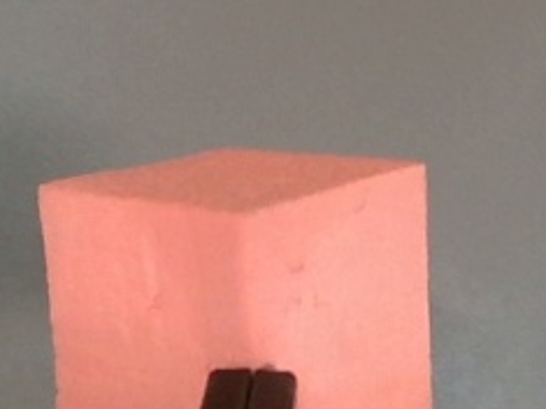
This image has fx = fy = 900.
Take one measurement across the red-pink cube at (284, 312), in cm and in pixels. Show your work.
Real span ~ 8.0 cm
Edges: (50, 318), (428, 309)
Span in pixels = sqrt((428 - 50)**2 + (318 - 309)**2) = 378 px
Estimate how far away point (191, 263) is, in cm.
16.3
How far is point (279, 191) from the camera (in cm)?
17.6
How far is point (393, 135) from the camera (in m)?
0.34
